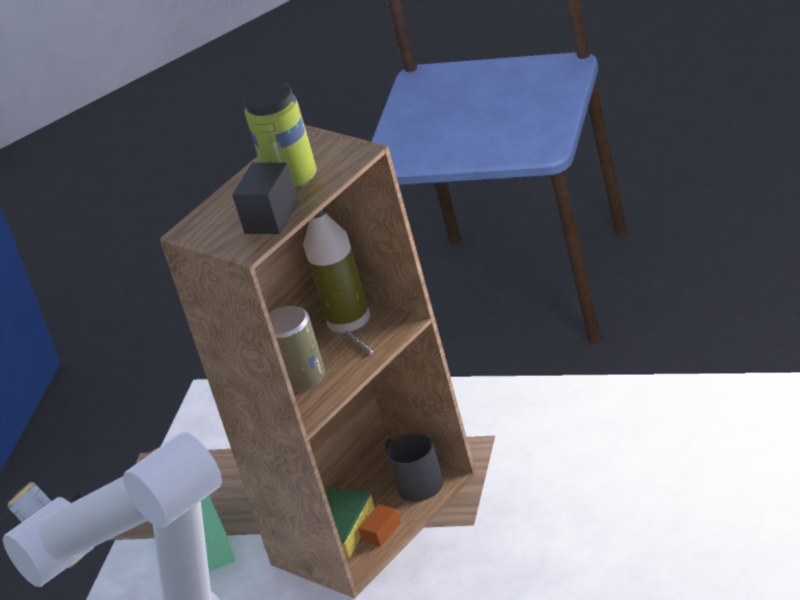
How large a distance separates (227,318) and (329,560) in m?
0.451

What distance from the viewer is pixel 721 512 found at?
388.3cm

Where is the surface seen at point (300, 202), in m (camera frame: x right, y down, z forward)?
(-0.140, -0.137, 3.654)

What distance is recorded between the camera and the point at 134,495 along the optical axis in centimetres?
338.8

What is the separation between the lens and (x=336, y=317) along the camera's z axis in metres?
3.901

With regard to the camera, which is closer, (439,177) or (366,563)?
(366,563)

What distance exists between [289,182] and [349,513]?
62.5 cm

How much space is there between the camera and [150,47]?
22.024 feet

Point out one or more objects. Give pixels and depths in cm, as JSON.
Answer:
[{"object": "can", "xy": [297, 347], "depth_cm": 377.3}, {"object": "jar", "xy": [279, 129], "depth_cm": 361.8}]

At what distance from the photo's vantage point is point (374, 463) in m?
4.147

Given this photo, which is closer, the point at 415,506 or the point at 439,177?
the point at 415,506

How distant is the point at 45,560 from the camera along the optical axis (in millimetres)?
3604

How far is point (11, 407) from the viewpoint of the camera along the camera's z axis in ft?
18.199

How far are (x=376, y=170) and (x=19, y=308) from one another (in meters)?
2.002

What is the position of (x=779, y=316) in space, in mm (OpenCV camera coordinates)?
(781, 34, 5333)

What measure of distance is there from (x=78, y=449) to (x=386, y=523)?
1.660 meters

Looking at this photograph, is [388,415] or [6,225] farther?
[6,225]

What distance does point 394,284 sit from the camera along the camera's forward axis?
390.3cm
